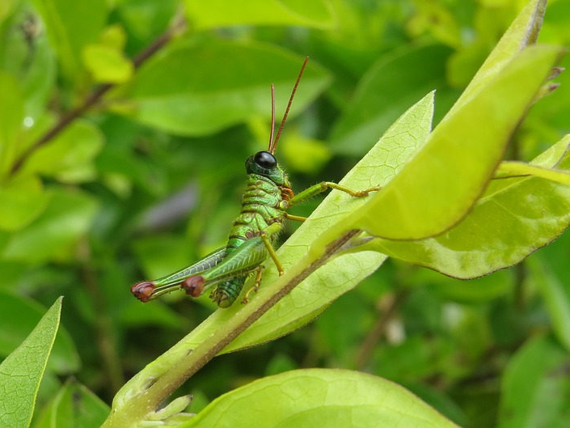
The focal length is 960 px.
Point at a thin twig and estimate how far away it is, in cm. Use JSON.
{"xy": [23, 157], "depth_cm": 11.4}
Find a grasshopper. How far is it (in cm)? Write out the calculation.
Location: (247, 227)
Opposite edges: (196, 295), (307, 57)
Size in the image = sqrt((307 - 196)**2 + (295 - 57)**2) = 263 px
Physical size ~ 2.4 cm
Distance = focal length * physical size / size in the image = 960 * 2.4 / 263 = 8.8 cm
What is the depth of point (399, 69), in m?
0.13
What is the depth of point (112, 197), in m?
0.16
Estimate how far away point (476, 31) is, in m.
0.12
